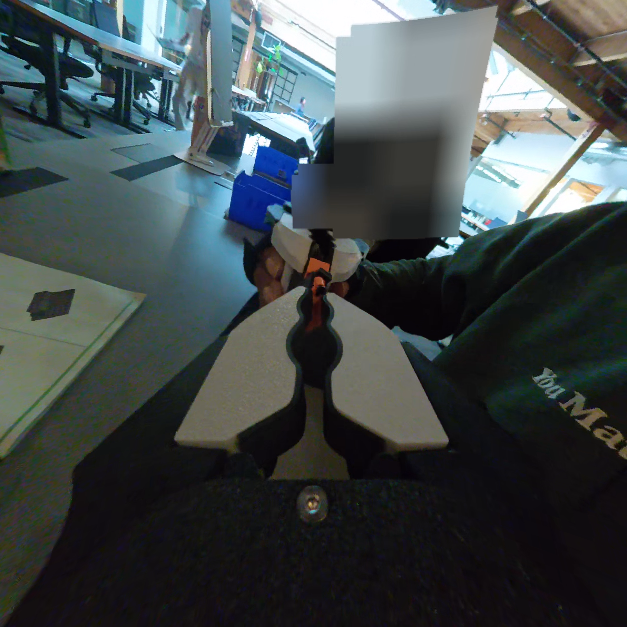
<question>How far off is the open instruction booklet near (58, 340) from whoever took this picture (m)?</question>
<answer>0.258</answer>
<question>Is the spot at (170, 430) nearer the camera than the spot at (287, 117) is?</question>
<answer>yes</answer>
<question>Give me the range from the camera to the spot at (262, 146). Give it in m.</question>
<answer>1.305</answer>
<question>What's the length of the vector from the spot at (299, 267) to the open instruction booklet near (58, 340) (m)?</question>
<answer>0.250</answer>
